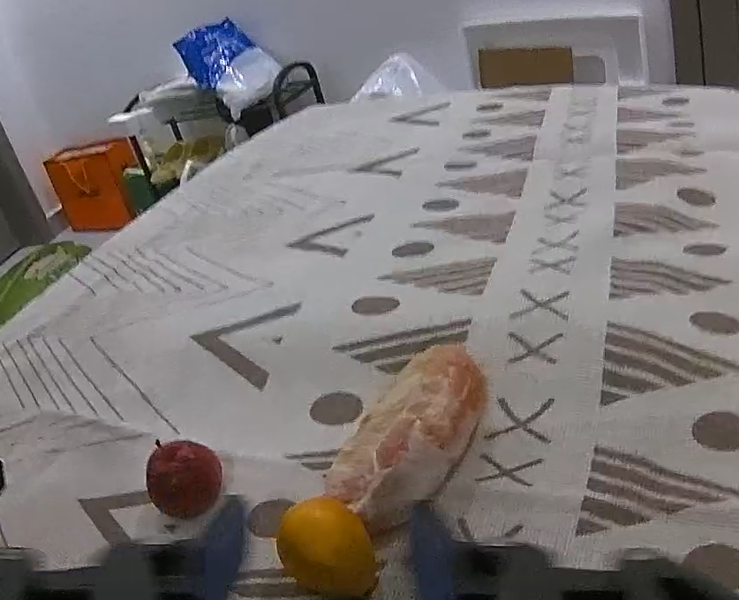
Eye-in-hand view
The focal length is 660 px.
Operator: What is the Euclidean distance between the small yellow citrus seen at (328, 549) and pixel (214, 2)? Tell me briefly.
Robot: My estimate is 199.8 centimeters.
Operator: How far is it from pixel (395, 462) over to pixel (711, 593)? Tell me briefly.
Robot: ~10.3 centimeters
Operator: is pixel (264, 415) nearer to camera compared to the small yellow citrus seen at (328, 549)
Robot: No
Operator: Work out how far pixel (214, 2) is from the camera's viewpoint. Tell me briefly.
Robot: That's 183.4 centimeters.
Operator: Camera-wise, pixel (395, 462) or pixel (103, 221), which is closer? Tell me briefly.
Robot: Pixel (395, 462) is closer.
Operator: Which one is deeper in the image, pixel (711, 593) or pixel (731, 286)? Tell me briefly.
Robot: The farther one is pixel (731, 286).
